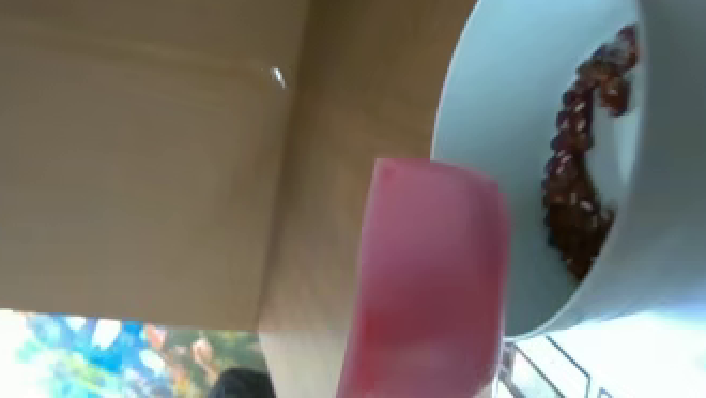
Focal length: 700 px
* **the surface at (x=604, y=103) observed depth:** 23.1 centimetres
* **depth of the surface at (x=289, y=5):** 97.8 centimetres
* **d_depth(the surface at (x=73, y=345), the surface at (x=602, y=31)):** 243.5 centimetres
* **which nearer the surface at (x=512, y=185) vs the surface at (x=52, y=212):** the surface at (x=512, y=185)
